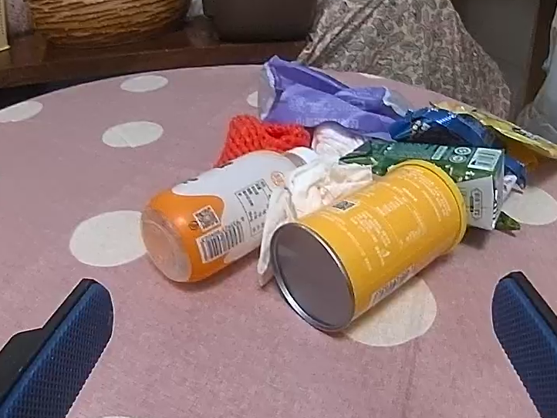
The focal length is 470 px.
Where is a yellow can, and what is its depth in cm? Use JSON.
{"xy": [346, 255], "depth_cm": 23.5}
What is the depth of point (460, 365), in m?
0.235
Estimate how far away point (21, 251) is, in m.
0.306
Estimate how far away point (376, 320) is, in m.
0.271
